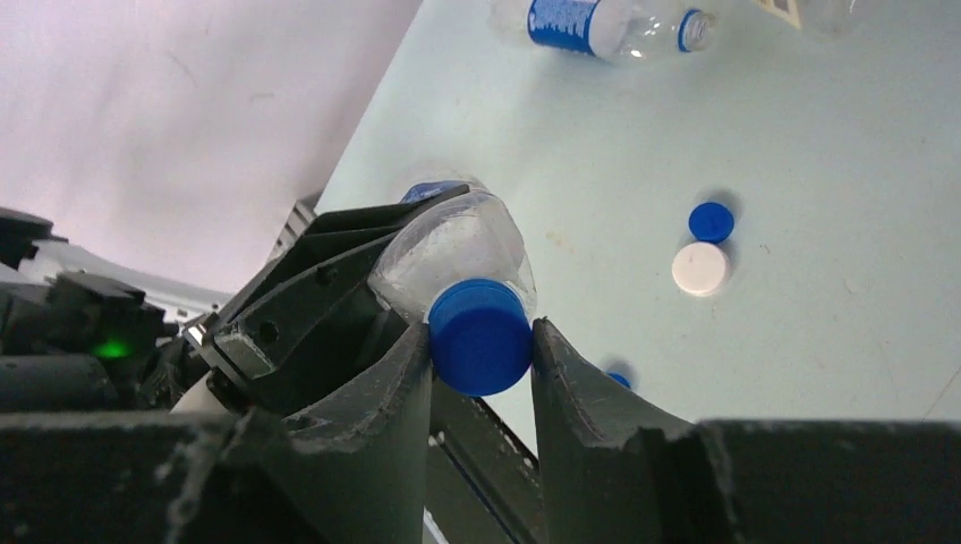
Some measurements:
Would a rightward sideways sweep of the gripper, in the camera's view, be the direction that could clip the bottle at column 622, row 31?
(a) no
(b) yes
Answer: b
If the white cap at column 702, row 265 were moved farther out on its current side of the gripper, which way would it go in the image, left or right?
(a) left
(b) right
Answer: b
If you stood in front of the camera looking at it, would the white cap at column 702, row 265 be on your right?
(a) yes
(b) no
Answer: b
